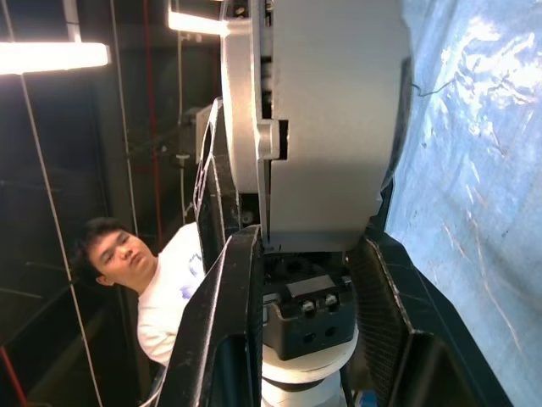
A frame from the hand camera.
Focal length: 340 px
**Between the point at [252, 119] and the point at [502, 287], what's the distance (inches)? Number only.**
7

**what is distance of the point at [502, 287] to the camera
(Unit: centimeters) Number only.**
19

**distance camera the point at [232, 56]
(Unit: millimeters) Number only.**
77

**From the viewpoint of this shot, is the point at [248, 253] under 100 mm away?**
yes

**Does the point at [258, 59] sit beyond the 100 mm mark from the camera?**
no

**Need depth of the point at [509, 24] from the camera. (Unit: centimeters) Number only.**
22

